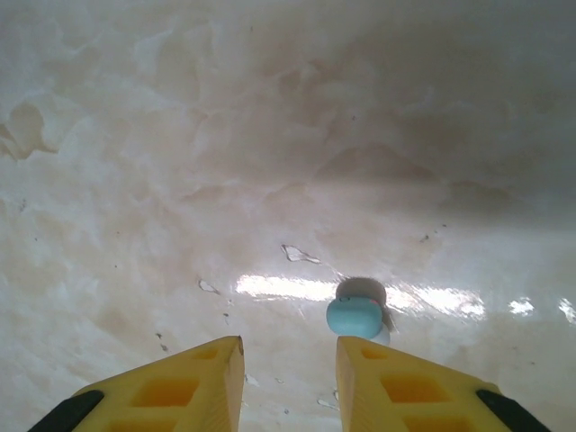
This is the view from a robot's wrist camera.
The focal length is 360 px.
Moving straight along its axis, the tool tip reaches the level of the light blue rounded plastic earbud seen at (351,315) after 1.4 inches.
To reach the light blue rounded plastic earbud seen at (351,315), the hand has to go right.
